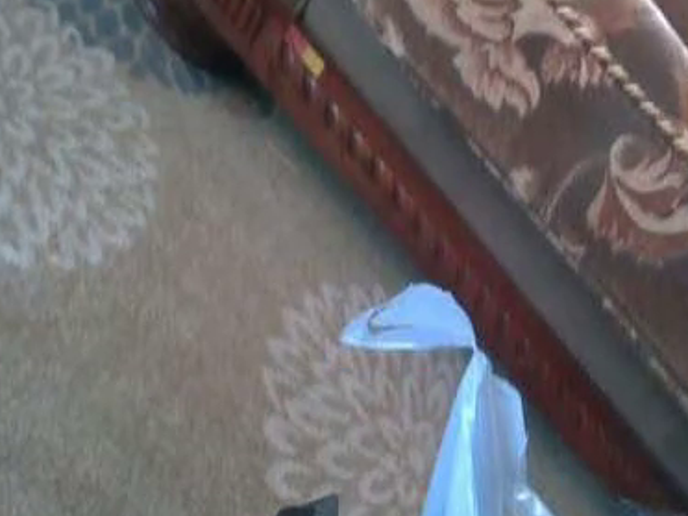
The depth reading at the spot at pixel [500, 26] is 64.5 cm.
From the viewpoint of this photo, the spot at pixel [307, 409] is 71.9 cm away.
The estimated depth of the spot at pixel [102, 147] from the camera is 75.0 cm.
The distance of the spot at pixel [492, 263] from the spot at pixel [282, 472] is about 36.0 cm.
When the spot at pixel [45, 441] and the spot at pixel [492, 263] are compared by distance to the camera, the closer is the spot at pixel [45, 441].
